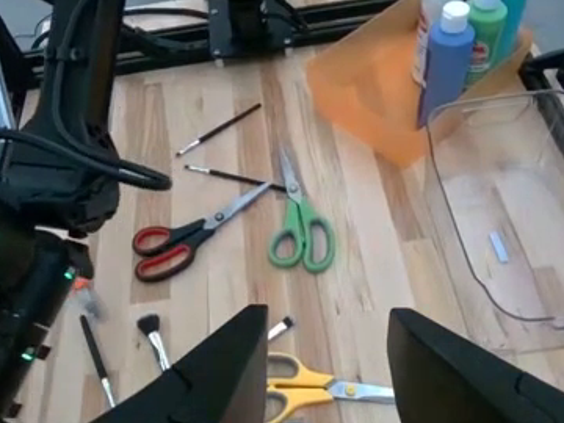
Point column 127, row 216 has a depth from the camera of 64 centimeters.
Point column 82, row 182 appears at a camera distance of 34 centimeters.
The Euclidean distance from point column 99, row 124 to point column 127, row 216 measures 28 centimeters.
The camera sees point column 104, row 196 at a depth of 36 centimeters.
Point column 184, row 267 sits 58 centimeters from the camera.
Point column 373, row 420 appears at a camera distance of 47 centimeters.
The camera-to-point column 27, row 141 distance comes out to 35 centimeters.
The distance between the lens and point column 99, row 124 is 38 centimeters.
